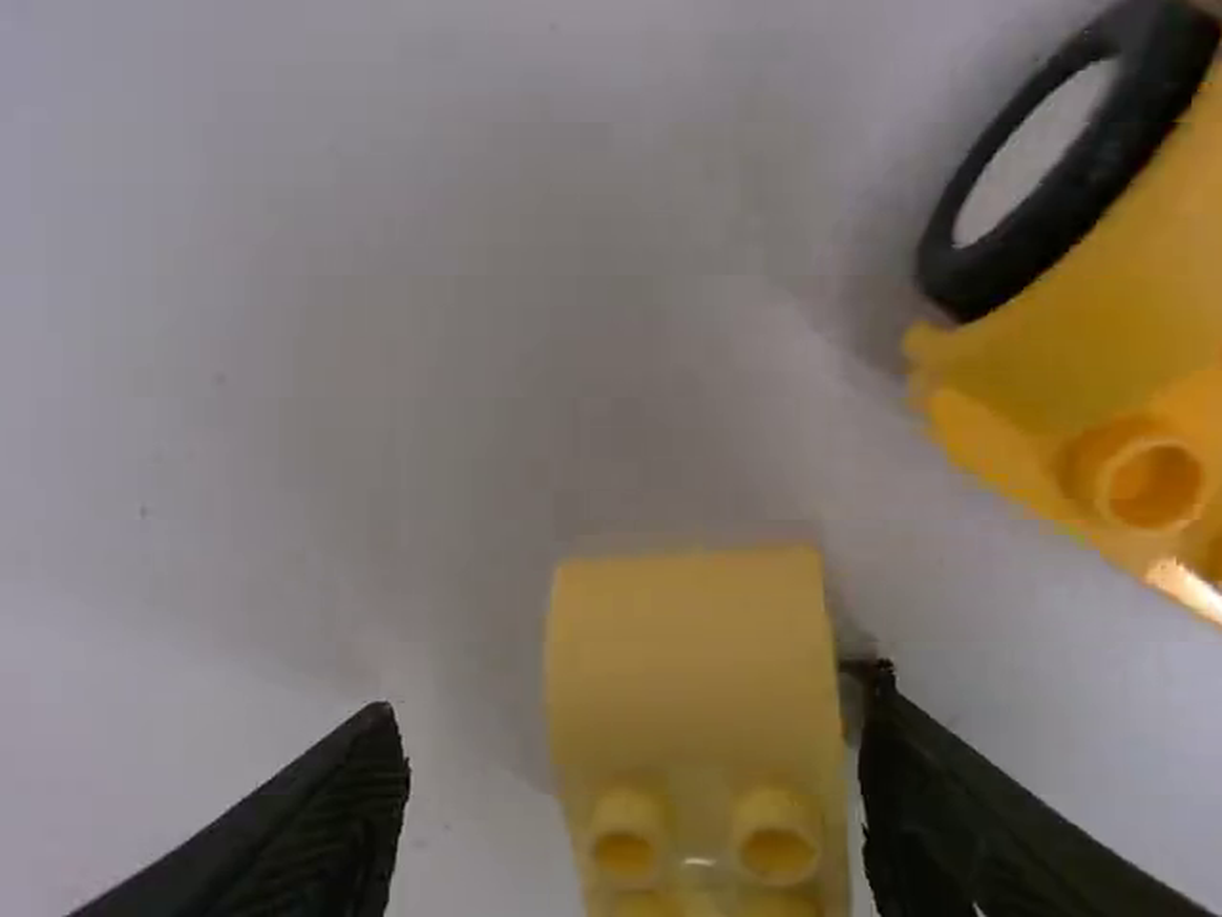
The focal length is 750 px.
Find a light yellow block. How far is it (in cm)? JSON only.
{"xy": [692, 660], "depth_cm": 7.4}
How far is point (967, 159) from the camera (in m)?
0.072
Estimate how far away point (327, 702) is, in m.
0.107
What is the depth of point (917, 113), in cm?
7.2
